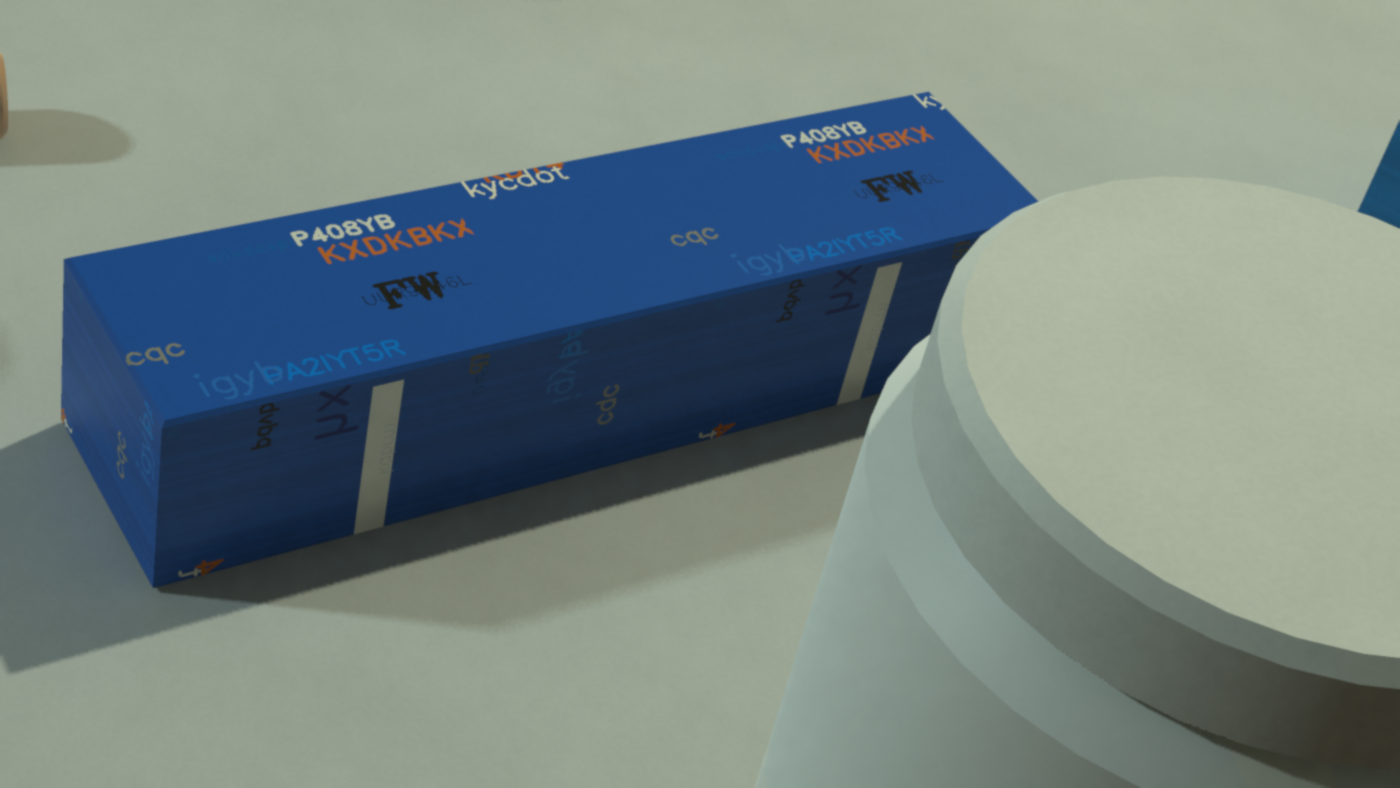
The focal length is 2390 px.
So how far away from us is pixel (x=694, y=359) in this picture?
A: 75.4 cm B: 24.6 cm C: 43.1 cm D: 14.1 cm
Answer: C
The box at (x=509, y=327) — depth?
A: 40.5 cm B: 89.0 cm
Answer: A
Pick the farther one: pixel (x=1394, y=487) or pixel (x=1082, y=172).
A: pixel (x=1394, y=487) B: pixel (x=1082, y=172)
Answer: B
what is distance between the box at (x=509, y=327) and pixel (x=694, y=359)
A: 4.1 cm B: 7.8 cm
Answer: A
Given 21 cm, is pixel (x=354, y=249) nearer the camera than that?
A: Yes B: No
Answer: B
